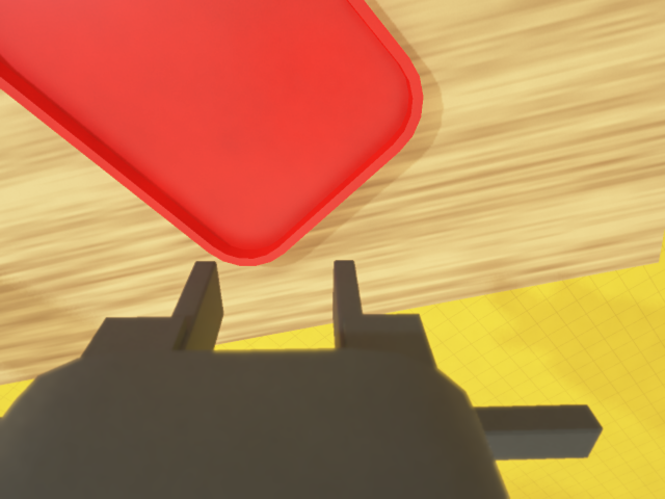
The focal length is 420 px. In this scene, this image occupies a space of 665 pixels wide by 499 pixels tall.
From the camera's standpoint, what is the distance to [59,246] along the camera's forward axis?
0.835 feet

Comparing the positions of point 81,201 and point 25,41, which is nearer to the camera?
point 25,41

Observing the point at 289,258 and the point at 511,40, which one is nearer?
the point at 511,40

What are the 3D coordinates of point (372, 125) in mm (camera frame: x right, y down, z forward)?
(21, -64, 219)

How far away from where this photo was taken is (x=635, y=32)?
0.664 ft

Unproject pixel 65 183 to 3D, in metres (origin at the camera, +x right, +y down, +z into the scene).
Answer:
(-0.149, -0.037, 0.235)

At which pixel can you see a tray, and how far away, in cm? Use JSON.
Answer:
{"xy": [218, 105], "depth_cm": 21.3}

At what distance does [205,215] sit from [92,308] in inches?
4.24

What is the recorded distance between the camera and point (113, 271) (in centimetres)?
26.4

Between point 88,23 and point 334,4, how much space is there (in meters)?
0.114

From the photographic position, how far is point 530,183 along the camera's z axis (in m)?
0.239

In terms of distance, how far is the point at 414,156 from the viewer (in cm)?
23.0

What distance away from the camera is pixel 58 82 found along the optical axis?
207mm

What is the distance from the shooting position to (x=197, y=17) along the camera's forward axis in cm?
19.4

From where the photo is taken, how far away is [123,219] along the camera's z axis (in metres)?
0.247

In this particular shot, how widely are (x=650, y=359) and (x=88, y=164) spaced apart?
39.4cm

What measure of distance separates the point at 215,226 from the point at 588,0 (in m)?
0.219

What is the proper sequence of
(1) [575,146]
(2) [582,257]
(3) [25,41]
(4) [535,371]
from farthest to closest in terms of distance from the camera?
(4) [535,371]
(2) [582,257]
(1) [575,146]
(3) [25,41]
